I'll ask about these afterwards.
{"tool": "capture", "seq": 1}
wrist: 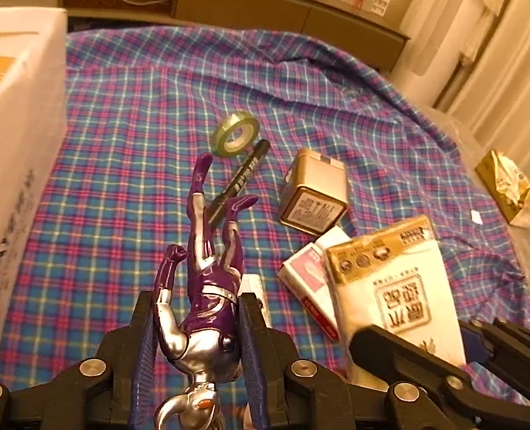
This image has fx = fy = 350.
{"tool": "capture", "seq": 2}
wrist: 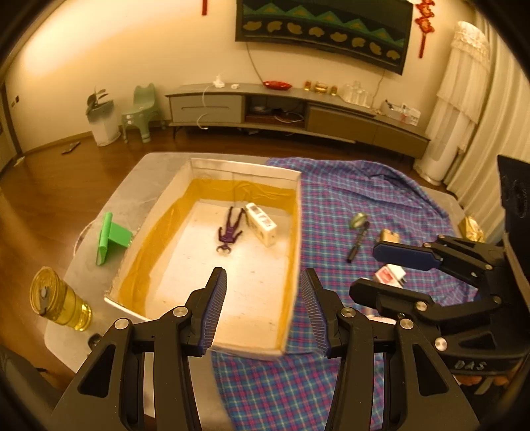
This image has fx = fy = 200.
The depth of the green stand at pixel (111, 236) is 330 millimeters.
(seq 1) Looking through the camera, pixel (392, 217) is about 342 millimeters away.
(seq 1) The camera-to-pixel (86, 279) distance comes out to 200 millimeters.
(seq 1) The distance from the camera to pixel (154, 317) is 103 millimeters.
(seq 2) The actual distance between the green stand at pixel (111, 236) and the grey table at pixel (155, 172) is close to 285 millimeters.
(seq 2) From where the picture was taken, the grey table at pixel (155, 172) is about 551 millimeters away.
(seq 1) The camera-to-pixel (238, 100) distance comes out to 400 millimeters.
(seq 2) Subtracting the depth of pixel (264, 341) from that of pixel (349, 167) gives 297 millimeters.
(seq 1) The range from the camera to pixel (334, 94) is 471 millimeters.
